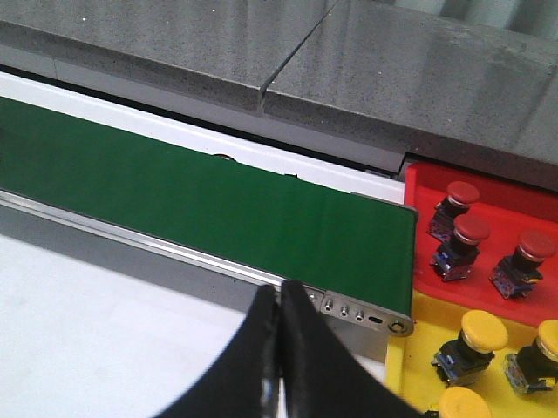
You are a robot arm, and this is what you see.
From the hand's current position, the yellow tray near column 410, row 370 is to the right.
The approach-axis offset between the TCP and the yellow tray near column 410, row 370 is 22.9 centimetres.
